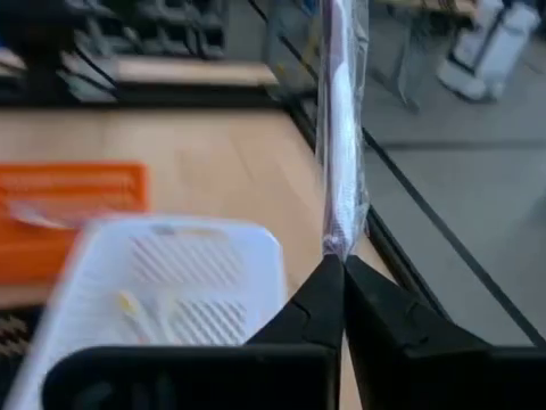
Of the point at column 345, row 371 and the wrapped brush seen at column 342, row 113, the one in front from the camera's view is the wrapped brush seen at column 342, row 113.
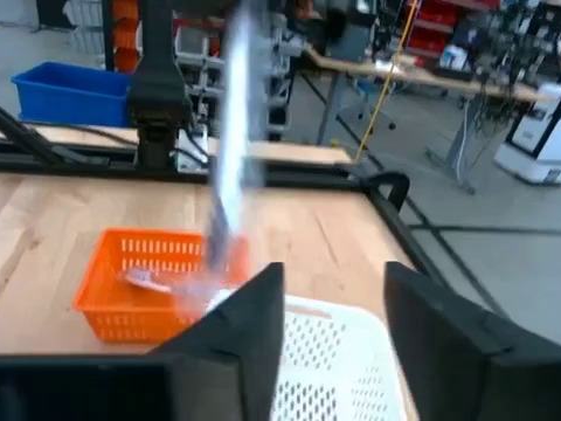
Of the blue bin seen at column 74, row 91 and the point at column 539, row 180, the one in front from the camera's view is the blue bin seen at column 74, row 91.
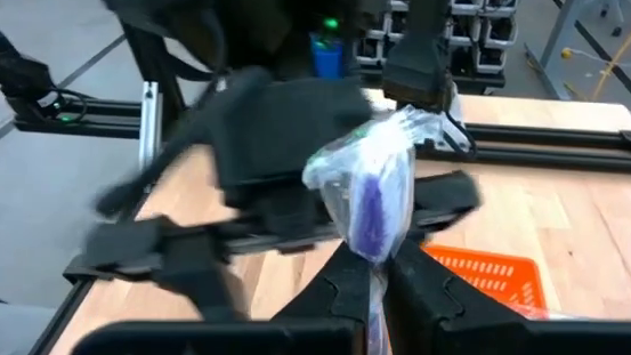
Of the point at column 33, row 249 and the point at column 207, row 40, the one in front from the camera's view is the point at column 207, row 40.
